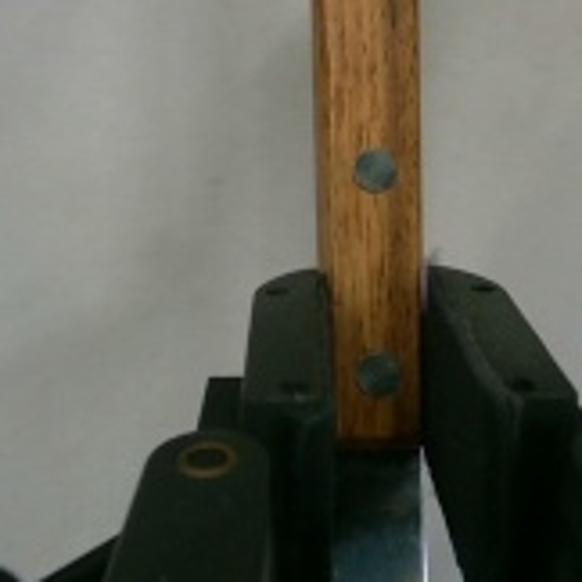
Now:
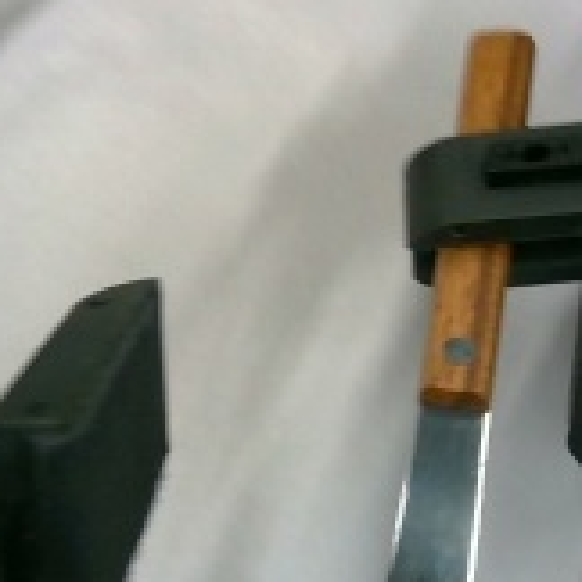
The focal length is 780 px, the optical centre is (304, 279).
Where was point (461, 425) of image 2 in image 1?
moved
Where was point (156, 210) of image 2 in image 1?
out of view
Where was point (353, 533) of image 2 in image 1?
out of view
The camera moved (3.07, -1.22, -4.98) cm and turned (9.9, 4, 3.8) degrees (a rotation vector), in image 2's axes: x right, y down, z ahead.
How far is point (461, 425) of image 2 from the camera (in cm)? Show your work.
Match in image 1: it moved, so can't triangulate
Depth ≈ 14.7 cm
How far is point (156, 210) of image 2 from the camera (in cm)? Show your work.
Match in image 1: out of view, so can't triangulate
Depth ≈ 21.5 cm
